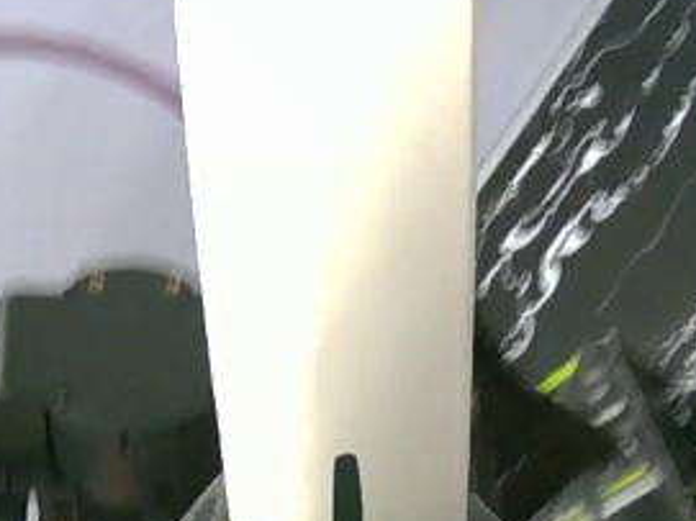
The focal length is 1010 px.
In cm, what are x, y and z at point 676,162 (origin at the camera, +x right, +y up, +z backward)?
(20.6, 6.0, -63.7)

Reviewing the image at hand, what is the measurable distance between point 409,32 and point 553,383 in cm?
49.2

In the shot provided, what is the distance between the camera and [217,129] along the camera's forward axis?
0.326 ft

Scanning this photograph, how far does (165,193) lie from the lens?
71.1 cm

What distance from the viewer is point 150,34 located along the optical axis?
2.160ft

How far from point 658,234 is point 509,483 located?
0.315m

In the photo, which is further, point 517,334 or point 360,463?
point 517,334

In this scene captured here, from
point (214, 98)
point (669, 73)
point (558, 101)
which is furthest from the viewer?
point (558, 101)

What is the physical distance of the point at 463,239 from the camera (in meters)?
0.107

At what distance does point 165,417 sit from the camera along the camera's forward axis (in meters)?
0.267

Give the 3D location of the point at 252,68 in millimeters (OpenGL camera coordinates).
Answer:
(-9, 18, -98)

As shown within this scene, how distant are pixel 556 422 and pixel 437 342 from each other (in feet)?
0.903

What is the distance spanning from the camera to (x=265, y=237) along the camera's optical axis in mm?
103

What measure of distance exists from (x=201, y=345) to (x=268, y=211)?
0.190m

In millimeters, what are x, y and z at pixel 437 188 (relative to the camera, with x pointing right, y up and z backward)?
(9, 7, -104)

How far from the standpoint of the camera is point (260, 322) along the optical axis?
105 mm

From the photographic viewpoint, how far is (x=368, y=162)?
4.04 inches

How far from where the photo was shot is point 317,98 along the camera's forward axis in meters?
0.100

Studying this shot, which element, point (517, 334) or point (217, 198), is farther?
point (517, 334)

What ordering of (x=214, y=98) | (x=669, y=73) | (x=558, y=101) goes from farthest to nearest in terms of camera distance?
(x=558, y=101) → (x=669, y=73) → (x=214, y=98)

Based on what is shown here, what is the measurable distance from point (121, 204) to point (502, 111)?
0.959 ft

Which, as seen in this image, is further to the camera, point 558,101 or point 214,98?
point 558,101

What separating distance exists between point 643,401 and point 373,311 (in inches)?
17.81
